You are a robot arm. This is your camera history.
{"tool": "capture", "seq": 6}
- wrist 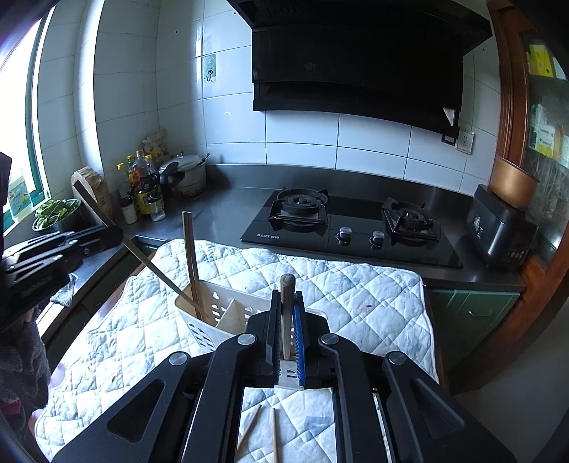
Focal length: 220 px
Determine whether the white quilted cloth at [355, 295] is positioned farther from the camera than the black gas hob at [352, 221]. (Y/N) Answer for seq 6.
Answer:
N.
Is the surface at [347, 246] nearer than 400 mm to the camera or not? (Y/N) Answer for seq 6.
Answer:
N.
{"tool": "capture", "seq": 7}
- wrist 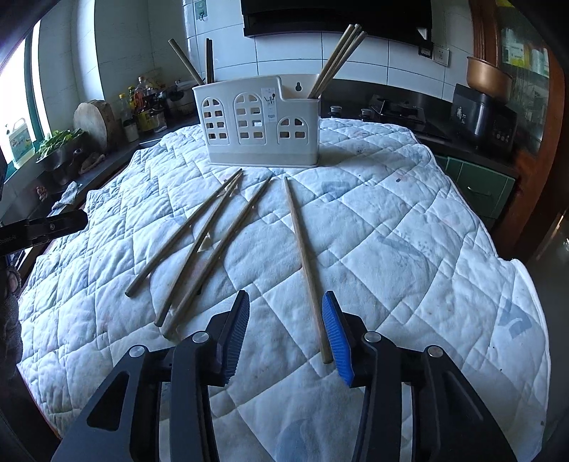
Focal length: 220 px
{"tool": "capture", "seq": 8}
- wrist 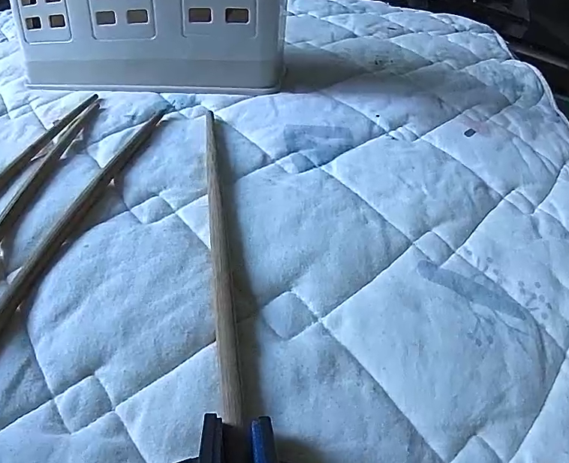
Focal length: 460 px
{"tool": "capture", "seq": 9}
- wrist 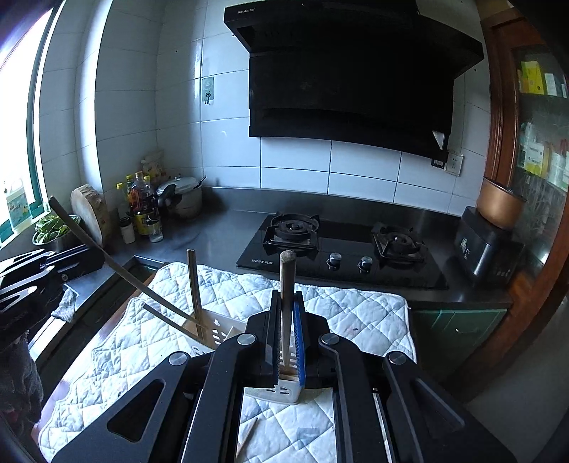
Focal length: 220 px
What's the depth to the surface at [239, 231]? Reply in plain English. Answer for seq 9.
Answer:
909 mm from the camera.
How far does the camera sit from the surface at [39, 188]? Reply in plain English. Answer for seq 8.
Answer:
Roughly 203 mm.
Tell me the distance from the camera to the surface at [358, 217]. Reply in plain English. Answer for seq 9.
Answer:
Roughly 1002 mm from the viewpoint.
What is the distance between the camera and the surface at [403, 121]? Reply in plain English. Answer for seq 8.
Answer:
It's about 276 mm away.
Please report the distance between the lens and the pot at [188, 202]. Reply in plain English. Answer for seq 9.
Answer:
About 962 mm from the camera.
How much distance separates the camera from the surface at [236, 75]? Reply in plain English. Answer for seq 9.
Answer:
About 796 mm from the camera.
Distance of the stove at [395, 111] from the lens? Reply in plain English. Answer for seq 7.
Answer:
The depth is 656 mm.
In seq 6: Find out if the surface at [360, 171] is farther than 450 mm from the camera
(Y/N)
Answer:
Y.
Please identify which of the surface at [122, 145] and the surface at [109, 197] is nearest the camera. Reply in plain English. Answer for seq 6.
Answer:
Pretty sure it's the surface at [109, 197].
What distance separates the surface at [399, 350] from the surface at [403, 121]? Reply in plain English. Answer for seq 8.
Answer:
Around 170 mm, point to point.
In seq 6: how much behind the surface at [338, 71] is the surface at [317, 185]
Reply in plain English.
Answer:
353 mm behind.
